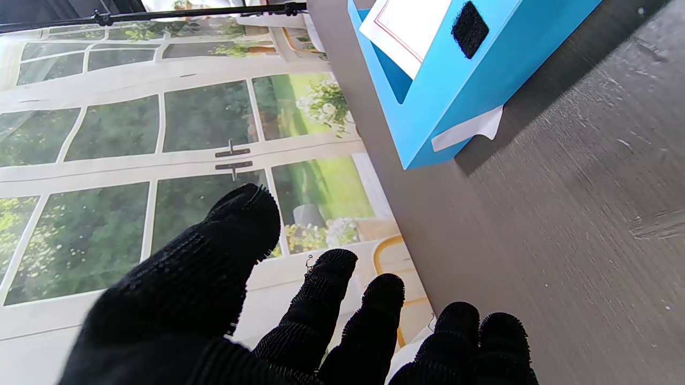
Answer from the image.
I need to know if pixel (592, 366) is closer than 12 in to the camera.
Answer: Yes
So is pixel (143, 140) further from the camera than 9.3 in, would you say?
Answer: Yes
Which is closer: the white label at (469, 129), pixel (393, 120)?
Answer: The white label at (469, 129)
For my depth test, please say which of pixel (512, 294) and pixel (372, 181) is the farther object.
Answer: Pixel (372, 181)
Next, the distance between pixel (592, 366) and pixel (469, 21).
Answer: 9.7 in
